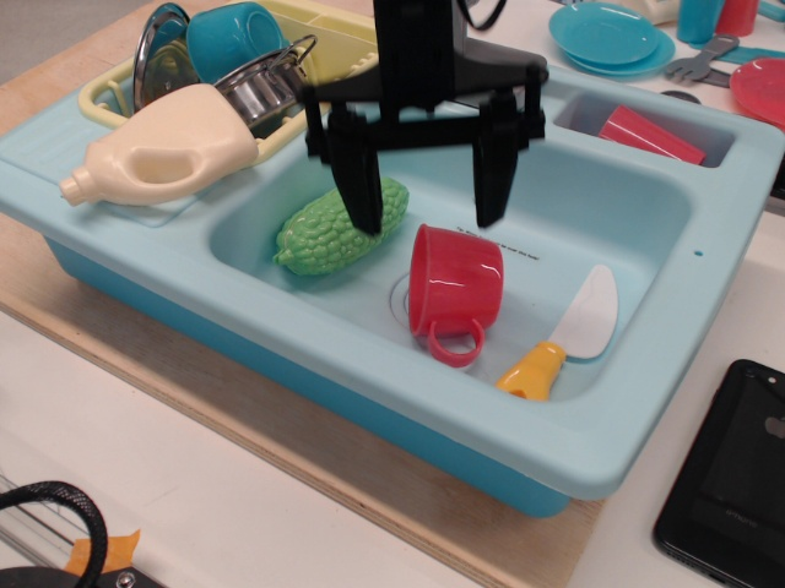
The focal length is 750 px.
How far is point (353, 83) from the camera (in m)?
0.31
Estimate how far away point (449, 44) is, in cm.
28.1
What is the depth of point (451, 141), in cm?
31.4
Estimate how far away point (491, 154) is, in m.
0.31
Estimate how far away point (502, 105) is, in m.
0.30
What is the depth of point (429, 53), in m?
0.28
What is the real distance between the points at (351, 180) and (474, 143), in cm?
5.4
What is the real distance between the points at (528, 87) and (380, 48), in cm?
6.1
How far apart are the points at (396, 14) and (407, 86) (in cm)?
2.9
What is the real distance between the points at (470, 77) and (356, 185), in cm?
6.5
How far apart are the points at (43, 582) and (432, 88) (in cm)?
23.0
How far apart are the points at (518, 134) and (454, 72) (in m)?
0.04
